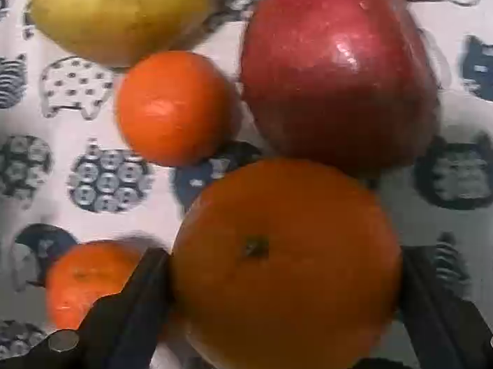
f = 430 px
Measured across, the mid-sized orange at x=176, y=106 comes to 4.2 cm.
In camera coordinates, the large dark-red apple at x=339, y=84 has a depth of 11.5 cm.
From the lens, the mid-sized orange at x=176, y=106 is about 14.4 cm away.
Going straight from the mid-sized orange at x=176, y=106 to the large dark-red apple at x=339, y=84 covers 5.9 cm.
